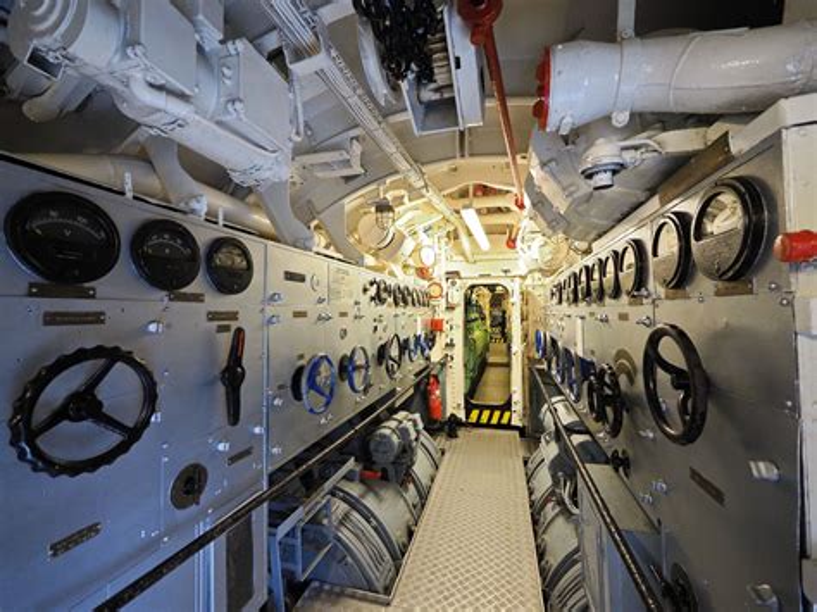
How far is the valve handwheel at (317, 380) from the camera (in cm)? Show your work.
Opposite edges: (317, 353), (316, 415)
Actual size ~ 33.9 cm
Size in pixels = sqrt((317 - 316)**2 + (415 - 353)**2) = 62 px
Focal length ~ 360 px
Depth = focal length * actual size / size in pixels = 360 * 33.9 / 62 = 196.8 cm
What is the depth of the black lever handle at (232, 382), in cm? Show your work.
Opposite edges: (235, 327), (235, 426)
Actual size ~ 37.8 cm
Size in pixels = 426 - 327 = 99 px
Depth = focal length * actual size / size in pixels = 360 * 37.8 / 99 = 137.5 cm
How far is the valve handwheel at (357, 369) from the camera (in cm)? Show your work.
Opposite edges: (355, 345), (358, 394)
Actual size ~ 34.1 cm
Size in pixels = sqrt((358 - 355)**2 + (394 - 345)**2) = 49 px
Depth = focal length * actual size / size in pixels = 360 * 34.1 / 49 = 250.5 cm
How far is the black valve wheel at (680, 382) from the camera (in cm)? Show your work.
Opposite edges: (659, 323), (689, 444)
Actual size ~ 35.9 cm
Size in pixels = sqrt((689 - 659)**2 + (444 - 323)**2) = 125 px
Depth = focal length * actual size / size in pixels = 360 * 35.9 / 125 = 103.4 cm
